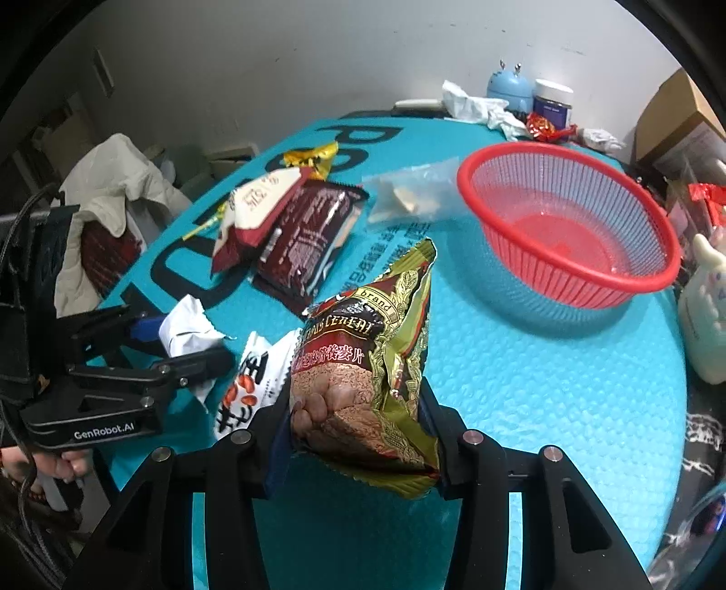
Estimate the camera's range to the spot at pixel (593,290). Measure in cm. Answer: 10.5 cm
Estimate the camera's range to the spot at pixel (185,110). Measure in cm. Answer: 78.8 cm
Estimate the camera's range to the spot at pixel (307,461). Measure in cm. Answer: 13.3 cm
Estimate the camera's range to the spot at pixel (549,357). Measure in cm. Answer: 13.7 cm
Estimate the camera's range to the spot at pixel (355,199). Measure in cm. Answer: 18.8 cm
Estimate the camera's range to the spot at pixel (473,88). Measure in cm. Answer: 37.1 cm
